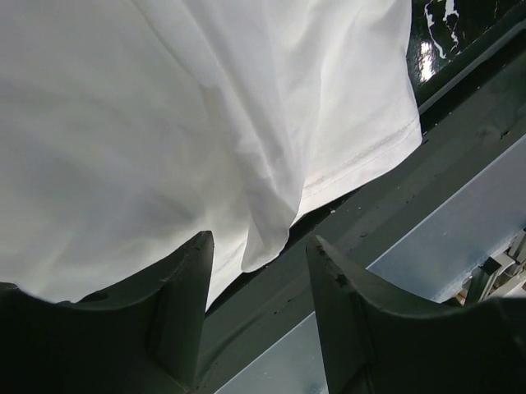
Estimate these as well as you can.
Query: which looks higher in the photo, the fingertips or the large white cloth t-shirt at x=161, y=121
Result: the large white cloth t-shirt at x=161, y=121
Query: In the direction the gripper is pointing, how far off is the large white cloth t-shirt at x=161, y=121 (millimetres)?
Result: approx. 19 mm
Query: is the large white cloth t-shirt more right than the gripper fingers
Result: no
